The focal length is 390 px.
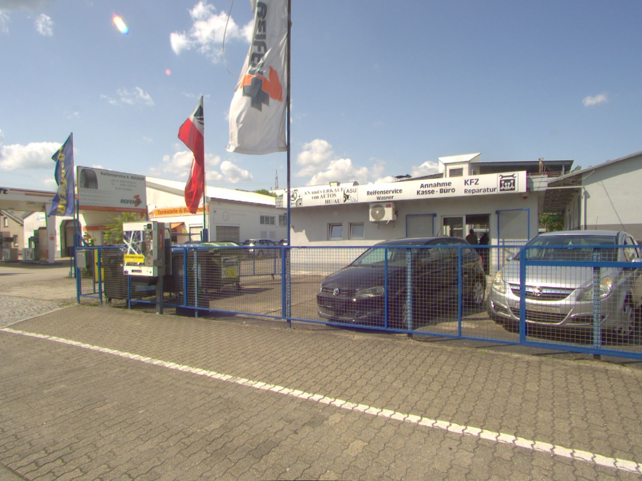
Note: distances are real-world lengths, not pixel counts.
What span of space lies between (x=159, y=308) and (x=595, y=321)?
23.8ft

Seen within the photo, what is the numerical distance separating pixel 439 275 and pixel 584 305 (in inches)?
70.2

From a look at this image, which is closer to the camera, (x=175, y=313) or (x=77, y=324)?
(x=77, y=324)

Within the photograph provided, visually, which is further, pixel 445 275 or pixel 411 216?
pixel 411 216

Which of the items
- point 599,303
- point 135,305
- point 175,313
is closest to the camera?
point 599,303

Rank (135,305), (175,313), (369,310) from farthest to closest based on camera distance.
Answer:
(135,305) → (175,313) → (369,310)

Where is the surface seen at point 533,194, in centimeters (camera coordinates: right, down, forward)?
(675, -140, 1294)

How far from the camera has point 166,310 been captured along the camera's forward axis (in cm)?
849

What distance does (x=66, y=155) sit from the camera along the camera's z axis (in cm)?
1694

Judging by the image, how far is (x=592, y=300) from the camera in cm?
520

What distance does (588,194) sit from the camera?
28582 millimetres

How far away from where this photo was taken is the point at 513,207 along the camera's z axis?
13.2 m

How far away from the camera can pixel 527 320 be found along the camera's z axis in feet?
15.3

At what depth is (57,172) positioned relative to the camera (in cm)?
1691

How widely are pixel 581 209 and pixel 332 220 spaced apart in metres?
26.2

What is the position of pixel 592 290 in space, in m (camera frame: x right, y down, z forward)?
(3.40, 0.60, 5.11)

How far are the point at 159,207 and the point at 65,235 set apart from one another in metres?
15.7

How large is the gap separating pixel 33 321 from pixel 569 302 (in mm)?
8811

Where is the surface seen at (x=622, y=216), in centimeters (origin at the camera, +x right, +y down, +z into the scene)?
(2038, -154, 2768)

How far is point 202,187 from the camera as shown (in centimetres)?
1297

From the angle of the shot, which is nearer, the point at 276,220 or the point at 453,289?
the point at 453,289

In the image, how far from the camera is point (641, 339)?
5.56 meters

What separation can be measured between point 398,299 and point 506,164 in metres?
73.9
